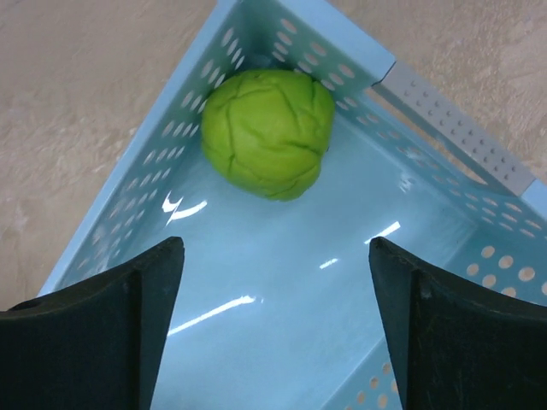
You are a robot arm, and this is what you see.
Can you tell how far the spot at [330, 56] is from the camera? Round it.
=> It's 13 cm away.
Identify the one closer to the camera: the spot at [158, 341] or the spot at [147, 61].
=> The spot at [158, 341] is nearer.
How far away from the viewer does the spot at [108, 266] sit? Round it.
=> 21 cm.
